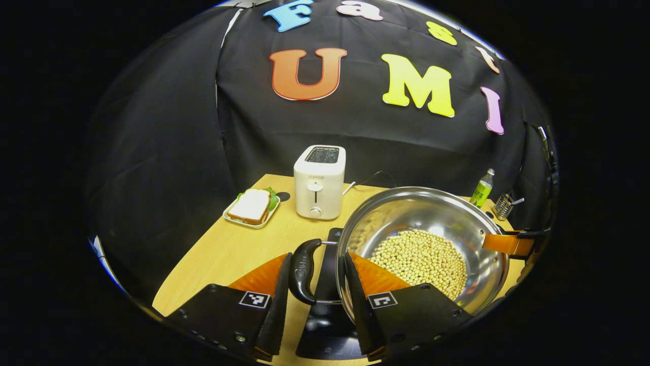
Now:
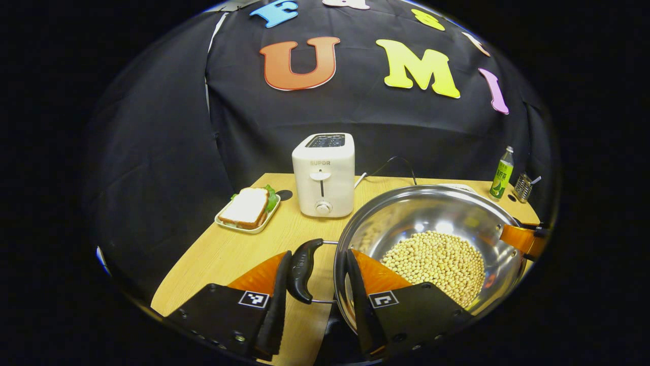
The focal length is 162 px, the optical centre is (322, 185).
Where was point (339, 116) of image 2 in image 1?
[337, 128]
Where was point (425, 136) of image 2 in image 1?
[414, 151]
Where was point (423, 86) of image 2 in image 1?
[419, 105]
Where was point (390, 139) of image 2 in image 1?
[381, 152]
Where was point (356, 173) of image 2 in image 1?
[346, 182]
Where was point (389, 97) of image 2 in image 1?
[385, 113]
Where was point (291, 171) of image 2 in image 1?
[290, 176]
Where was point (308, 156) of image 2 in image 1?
[306, 170]
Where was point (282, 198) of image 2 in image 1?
[281, 199]
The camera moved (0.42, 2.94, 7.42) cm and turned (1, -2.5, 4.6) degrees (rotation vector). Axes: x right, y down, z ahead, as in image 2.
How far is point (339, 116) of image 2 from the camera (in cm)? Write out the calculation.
Same point in image 1: (337, 128)
Lens distortion: too large to triangulate
Estimated depth ~ 50.8 cm
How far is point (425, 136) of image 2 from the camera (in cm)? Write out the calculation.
Same point in image 1: (414, 151)
Lens distortion: too large to triangulate
Estimated depth ~ 51.2 cm
